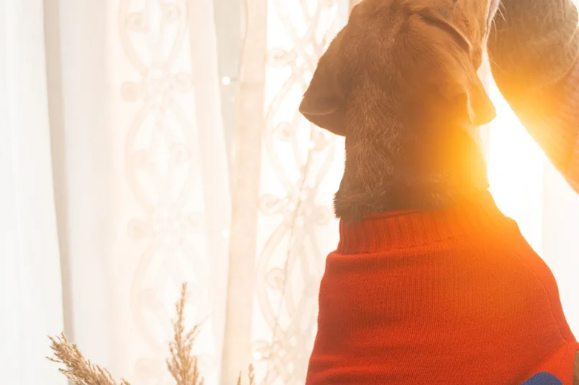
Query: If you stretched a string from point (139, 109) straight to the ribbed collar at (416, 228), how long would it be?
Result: Straight line: 0.79 m.
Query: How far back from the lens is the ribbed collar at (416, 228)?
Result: The ribbed collar at (416, 228) sits about 1.11 m away.
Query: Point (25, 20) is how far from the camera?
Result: It's 1.78 m away.
